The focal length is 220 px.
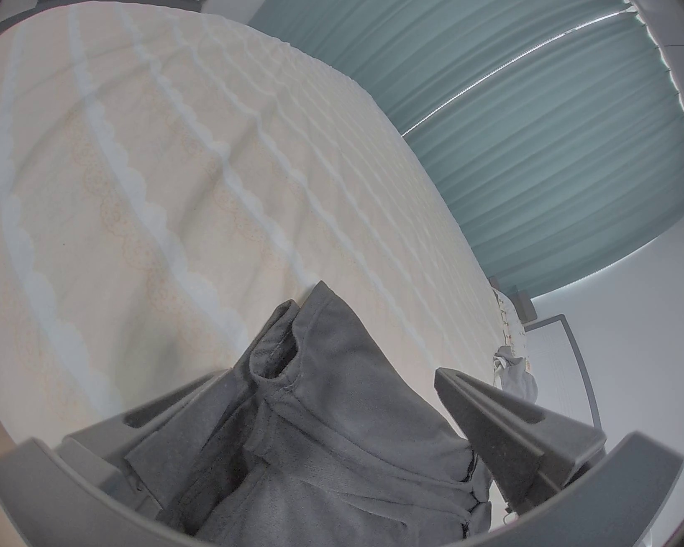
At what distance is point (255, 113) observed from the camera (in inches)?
8.09

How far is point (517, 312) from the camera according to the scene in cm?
151.3

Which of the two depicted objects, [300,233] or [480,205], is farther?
[480,205]

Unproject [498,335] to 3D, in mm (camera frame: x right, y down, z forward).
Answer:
(742, 296, 882)

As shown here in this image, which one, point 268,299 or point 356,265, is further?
point 356,265

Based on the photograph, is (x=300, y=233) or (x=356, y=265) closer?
(x=300, y=233)

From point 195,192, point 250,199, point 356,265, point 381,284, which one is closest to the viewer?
point 195,192

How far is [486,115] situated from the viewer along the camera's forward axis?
1033 mm

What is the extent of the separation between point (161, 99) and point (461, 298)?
0.68m

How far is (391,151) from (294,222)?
0.59 metres

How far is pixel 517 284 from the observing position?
1.59m

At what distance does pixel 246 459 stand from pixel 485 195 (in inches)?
69.11

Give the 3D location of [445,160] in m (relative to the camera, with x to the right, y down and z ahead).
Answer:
(0.717, -0.770, 1.312)

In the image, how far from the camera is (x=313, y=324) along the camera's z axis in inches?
5.75

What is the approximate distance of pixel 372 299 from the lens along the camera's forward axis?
23.7 centimetres

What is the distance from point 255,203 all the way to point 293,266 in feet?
0.20

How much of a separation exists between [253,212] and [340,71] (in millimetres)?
1715

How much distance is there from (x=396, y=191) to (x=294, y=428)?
473 millimetres

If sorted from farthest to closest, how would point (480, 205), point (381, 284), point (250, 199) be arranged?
point (480, 205)
point (381, 284)
point (250, 199)

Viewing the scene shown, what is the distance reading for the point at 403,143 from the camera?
971mm

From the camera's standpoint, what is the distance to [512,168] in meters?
1.15

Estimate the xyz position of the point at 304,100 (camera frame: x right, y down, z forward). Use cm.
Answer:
(-6.5, -31.1, 32.3)

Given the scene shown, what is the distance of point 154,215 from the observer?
0.10 m
